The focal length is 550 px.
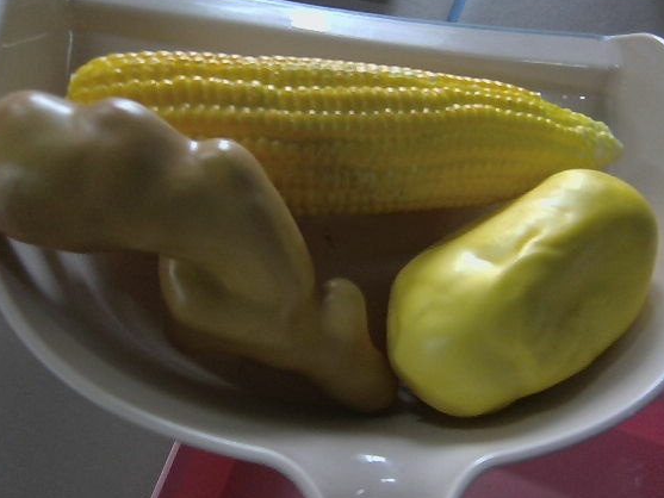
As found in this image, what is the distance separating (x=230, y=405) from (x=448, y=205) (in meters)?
0.09

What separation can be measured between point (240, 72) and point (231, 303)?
6.4cm

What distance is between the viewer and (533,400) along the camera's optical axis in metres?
0.16

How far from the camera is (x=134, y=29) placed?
20.3cm

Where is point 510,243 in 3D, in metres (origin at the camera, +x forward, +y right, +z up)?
(0.146, 0.047, 0.001)

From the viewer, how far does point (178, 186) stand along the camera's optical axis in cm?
12.3

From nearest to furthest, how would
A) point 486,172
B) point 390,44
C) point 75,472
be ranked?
1. point 486,172
2. point 390,44
3. point 75,472

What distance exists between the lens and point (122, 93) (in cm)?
14.6

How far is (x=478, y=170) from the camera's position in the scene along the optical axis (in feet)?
0.56

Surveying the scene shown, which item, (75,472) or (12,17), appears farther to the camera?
(75,472)

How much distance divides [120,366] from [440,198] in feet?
0.34

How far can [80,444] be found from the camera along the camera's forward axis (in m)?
0.40

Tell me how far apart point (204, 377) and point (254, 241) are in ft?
0.16

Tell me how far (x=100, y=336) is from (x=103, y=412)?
29.6 cm

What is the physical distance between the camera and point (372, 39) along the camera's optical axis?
0.21 m

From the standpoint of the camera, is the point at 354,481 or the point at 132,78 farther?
the point at 132,78

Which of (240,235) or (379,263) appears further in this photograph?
(379,263)

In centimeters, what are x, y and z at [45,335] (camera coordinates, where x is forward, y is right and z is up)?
(13.1, -6.8, -2.1)

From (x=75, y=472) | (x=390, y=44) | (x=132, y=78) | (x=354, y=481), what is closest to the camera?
(x=354, y=481)

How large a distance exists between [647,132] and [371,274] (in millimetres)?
125

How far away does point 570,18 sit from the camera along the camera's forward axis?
503 millimetres

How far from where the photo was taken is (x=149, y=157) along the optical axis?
12.0cm

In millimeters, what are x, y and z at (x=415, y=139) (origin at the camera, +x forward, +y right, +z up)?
(162, 24, 32)
